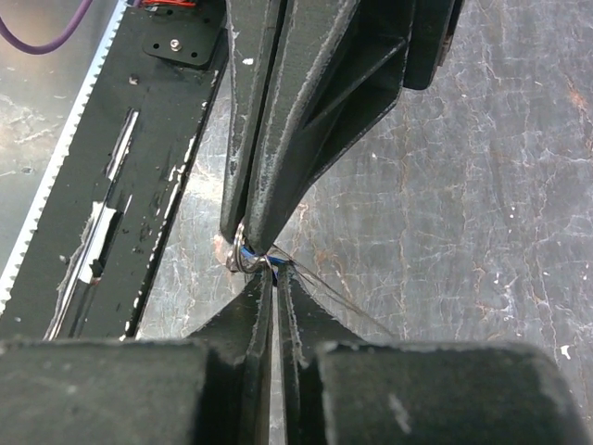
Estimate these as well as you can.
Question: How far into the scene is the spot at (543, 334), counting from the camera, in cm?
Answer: Approx. 33.9 centimeters

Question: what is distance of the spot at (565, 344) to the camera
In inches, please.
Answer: Approx. 13.3 inches

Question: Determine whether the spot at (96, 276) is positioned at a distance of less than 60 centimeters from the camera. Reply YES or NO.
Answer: YES

